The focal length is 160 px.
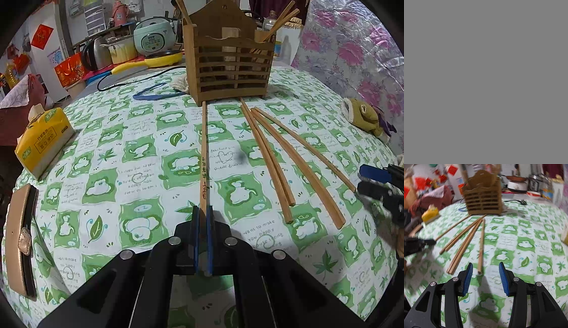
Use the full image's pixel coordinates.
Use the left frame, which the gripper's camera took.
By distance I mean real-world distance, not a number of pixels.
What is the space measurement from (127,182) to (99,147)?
0.289 feet

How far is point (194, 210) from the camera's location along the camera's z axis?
112 millimetres

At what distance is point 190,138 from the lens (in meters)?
0.187

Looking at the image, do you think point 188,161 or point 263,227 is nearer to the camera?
point 263,227

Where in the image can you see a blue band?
(156,94)

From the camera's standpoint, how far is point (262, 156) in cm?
16.9

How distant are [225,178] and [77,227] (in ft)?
0.533

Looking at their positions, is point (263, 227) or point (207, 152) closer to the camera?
point (263, 227)

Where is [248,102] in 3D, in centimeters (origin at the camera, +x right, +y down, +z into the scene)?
(8.2, -12.3, 24.8)

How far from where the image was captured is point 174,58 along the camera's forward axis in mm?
451

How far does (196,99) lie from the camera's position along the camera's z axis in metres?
0.237

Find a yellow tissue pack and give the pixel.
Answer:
(44, 139)

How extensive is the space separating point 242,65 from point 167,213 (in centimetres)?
24.1

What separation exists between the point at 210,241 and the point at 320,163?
0.179 meters

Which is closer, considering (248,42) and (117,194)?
(117,194)

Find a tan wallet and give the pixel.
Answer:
[21, 239]

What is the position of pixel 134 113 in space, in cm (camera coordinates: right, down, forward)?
(-11.4, -9.8, 22.9)

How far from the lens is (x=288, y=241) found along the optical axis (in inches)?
4.28

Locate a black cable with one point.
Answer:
[127,83]

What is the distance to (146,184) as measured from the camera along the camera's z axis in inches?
5.77

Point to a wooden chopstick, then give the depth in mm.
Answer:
(204, 151), 172 mm

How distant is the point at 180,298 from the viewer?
0.277 feet

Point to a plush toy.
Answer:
(363, 118)
